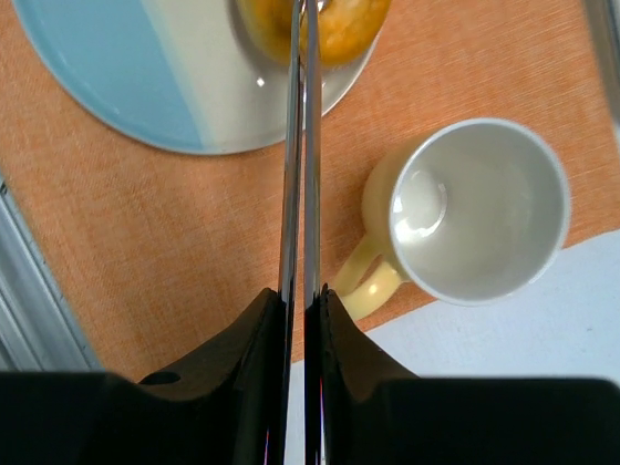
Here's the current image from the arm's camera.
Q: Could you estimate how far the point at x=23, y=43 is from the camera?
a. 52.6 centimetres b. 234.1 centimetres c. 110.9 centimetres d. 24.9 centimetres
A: d
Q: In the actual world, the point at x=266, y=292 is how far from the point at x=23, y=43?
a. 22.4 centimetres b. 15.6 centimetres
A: a
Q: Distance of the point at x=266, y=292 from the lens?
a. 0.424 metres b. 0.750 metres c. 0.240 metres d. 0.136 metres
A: d
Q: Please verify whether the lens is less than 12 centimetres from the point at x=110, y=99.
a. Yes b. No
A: b
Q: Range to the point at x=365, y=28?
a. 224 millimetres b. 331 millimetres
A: a
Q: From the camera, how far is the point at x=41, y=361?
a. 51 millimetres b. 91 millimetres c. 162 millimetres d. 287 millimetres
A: d
